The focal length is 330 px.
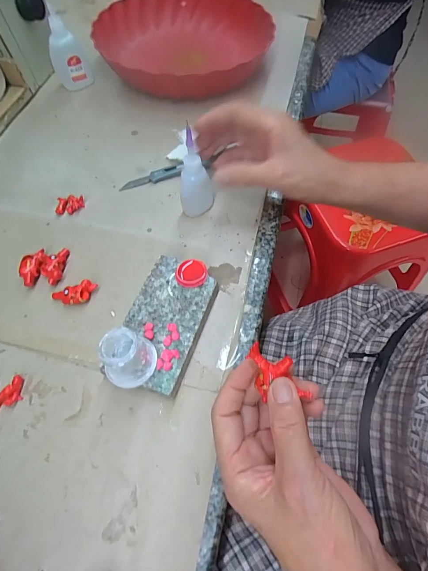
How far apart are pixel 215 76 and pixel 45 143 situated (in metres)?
0.224

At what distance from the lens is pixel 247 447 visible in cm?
20.6

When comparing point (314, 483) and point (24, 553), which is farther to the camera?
point (24, 553)

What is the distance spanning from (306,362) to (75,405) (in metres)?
0.217

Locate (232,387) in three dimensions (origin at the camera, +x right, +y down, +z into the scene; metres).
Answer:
(0.013, 0.067, 0.215)

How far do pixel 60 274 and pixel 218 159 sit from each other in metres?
0.192

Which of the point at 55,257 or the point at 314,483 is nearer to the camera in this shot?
the point at 314,483

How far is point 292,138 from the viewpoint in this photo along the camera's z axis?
277mm

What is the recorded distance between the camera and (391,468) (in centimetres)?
24.6

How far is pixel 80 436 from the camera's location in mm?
253

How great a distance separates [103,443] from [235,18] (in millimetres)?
607

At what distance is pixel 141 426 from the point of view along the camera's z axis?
0.254m

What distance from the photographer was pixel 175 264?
29.9 centimetres

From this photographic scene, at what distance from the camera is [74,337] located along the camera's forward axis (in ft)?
0.952

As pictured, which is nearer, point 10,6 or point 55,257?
point 55,257

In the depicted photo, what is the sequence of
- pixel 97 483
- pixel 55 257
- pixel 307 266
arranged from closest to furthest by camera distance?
pixel 97 483
pixel 55 257
pixel 307 266

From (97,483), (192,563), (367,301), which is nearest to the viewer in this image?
(192,563)

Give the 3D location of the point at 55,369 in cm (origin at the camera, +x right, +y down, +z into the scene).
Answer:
(-12.8, 6.8, 27.8)

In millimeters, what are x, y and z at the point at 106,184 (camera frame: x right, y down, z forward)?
(-120, -114, 376)

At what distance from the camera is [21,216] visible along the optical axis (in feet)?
1.180

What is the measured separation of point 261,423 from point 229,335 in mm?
78

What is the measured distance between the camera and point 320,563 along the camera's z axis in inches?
6.33

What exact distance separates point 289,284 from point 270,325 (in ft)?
2.442
